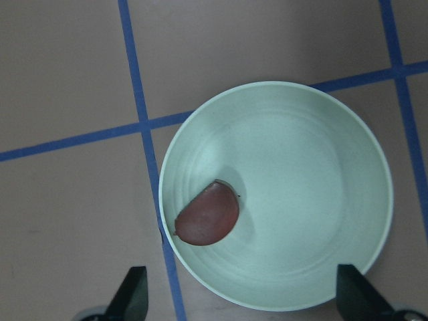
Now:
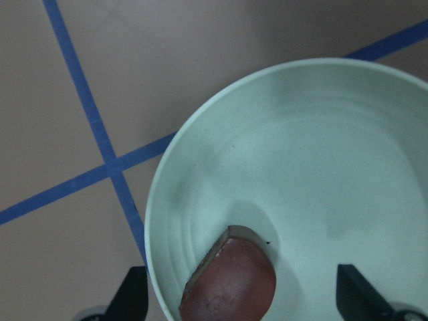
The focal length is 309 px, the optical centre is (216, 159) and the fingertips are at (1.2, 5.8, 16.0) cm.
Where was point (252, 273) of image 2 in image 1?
[225, 206]
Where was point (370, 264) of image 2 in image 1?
[301, 221]
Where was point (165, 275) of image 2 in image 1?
[168, 202]
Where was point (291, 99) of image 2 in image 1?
[272, 105]
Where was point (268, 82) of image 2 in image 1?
[259, 91]
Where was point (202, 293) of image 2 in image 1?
[191, 213]
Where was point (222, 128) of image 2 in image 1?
[224, 114]
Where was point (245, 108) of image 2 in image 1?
[242, 104]
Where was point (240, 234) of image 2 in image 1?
[222, 182]
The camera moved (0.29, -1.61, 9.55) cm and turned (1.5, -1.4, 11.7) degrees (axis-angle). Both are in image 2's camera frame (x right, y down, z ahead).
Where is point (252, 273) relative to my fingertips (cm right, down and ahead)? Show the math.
In image 1: (225, 206)
Lens distortion: small
With the camera's turn undone = (225, 206) rotated by (-1.5, 1.4, -11.7) degrees = (243, 211)
Shift in y = 211 − 273 = -62 px
Pixels from centre = 211 − 159 = 52 px
Depth = (focal length × move down − pixels from centre × move ahead) ÷ shift = (309 × (-1.61) − 52 × 9.55) ÷ (-62) = (-497.49 − 496.6) ÷ (-62) = -994.09 ÷ (-62) = 16.0 cm
Right of the camera = (x − centre x) × depth ÷ focal length = (252 − 216) × 16.0 ÷ 309 = 1.9 cm
Down from the camera = (y − centre y) × depth ÷ focal length = (273 − 159) × 16.0 ÷ 309 = 5.9 cm
From the fingertips = (right, down, depth) − fingertips = (1.9, 5.9, 16.0) − (1.2, 5.8, 16.0) = (0.7, 0.1, 0.0) cm
Would closing now pinch that exact spot? yes
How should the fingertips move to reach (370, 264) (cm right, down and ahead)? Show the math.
In image 1: (301, 221)
Lens distortion: small
With the camera's turn undone = (301, 221) rotated by (-1.5, 1.4, -11.7) degrees = (321, 210)
Shift in y = 210 − 264 = -54 px
Pixels from centre = 210 − 159 = 51 px
Depth = (focal length × move down − pixels from centre × move ahead) ÷ shift = (309 × (-1.61) − 51 × 9.55) ÷ (-54) = (-497.49 − 487.05) ÷ (-54) = -984.54 ÷ (-54) = 18.2 cm
Right of the camera = (x − centre x) × depth ÷ focal length = (370 − 216) × 18.2 ÷ 309 = 9.1 cm
Down from the camera = (y − centre y) × depth ÷ focal length = (264 − 159) × 18.2 ÷ 309 = 6.2 cm
From the fingertips = (right, down, depth) − fingertips = (9.1, 6.2, 18.2) − (1.2, 5.8, 16.0) = (7.9, 0.4, 2.2) cm
Would closing now pinch that exact spot? no
